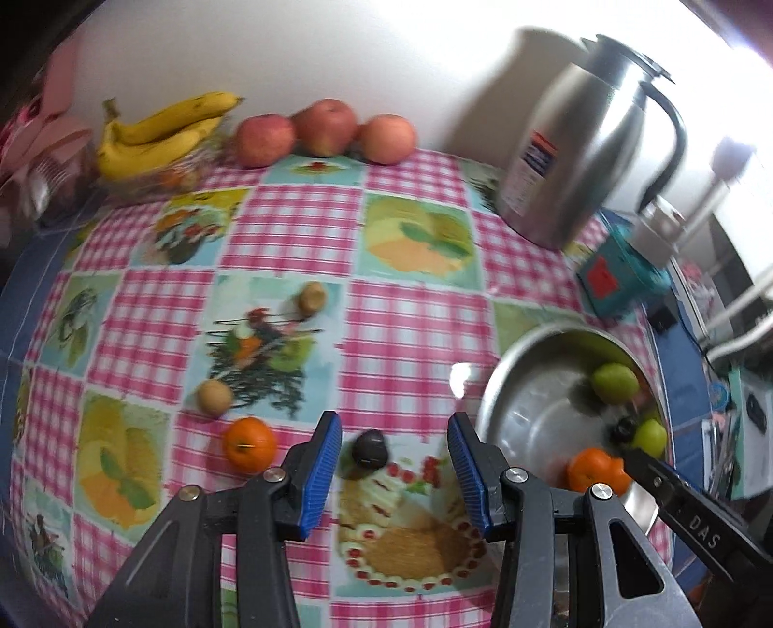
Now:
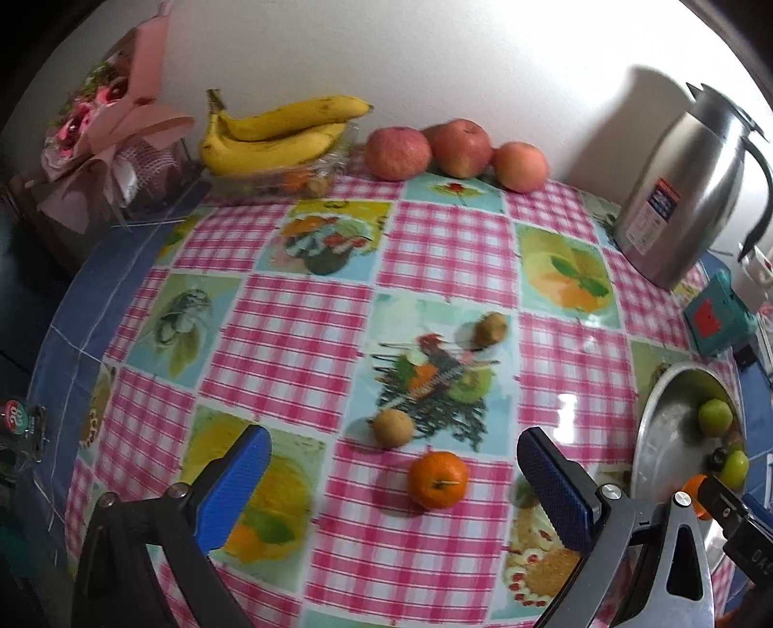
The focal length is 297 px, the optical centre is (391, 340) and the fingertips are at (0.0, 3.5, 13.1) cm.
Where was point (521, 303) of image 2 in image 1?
[355, 270]
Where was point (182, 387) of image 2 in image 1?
[76, 377]
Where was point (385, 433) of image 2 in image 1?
[204, 402]
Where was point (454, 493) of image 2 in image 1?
[257, 457]
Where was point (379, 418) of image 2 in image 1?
[201, 389]
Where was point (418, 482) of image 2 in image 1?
[228, 447]
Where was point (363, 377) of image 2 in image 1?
[199, 353]
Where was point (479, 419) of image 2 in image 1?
[297, 388]
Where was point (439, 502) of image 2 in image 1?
[250, 466]
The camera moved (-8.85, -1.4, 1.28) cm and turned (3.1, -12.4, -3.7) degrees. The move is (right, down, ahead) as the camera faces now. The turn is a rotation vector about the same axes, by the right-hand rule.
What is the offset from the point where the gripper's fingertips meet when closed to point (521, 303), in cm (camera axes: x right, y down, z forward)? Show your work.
Same point in image 1: (355, 270)
Lens distortion: too large to triangulate
Estimated depth ~ 24.6 cm
Right of the camera ~ 11.6 cm
Down from the camera ~ -3.3 cm
From the fingertips = (right, down, depth) - fingertips = (11.6, -3.3, 24.6) - (0.0, 3.5, 13.1) = (11.6, -6.8, 11.5) cm
Between the fingers? no
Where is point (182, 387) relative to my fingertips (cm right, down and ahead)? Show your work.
Same point in image 1: (76, 377)
Lens distortion: too large to triangulate
Estimated depth ~ 21.3 cm
Right of the camera ~ -18.5 cm
Down from the camera ~ 4.1 cm
From the fingertips = (right, down, depth) - fingertips = (-18.5, 4.1, 21.3) - (0.0, 3.5, 13.1) = (-18.5, 0.6, 8.2) cm
Between the fingers? no
